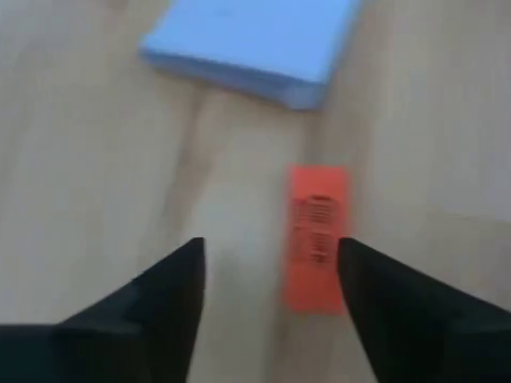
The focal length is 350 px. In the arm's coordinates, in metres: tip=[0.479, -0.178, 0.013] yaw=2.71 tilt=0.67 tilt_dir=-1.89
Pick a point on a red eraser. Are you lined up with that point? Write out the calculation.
Red eraser: at (317, 236)
Spot straight below the gripper: (274, 260)
Error right in the picture ≈ 0.015 m
Error up in the picture ≈ 0.007 m
Picture right, in the arm's axes = (cos(yaw), sin(yaw)) = (cos(2.71), sin(2.71)) = (-0.908, 0.418)
Picture up, in the arm's axes = (-sin(yaw), cos(yaw)) = (-0.418, -0.908)
Move = error right * picture right + error up * picture up = 0.015 * (-0.908, 0.418) + 0.007 * (-0.418, -0.908) = (-0.017, 0.000) m
New position = tip + move = (0.479, -0.178) + (-0.017, 0.000) = (0.462, -0.178) m
Length of the move = sqrt((-0.017)^2 + 0.000^2) = 0.017 m
Lined up (within 0.02 m)? 0.017 < 0.02, so yes
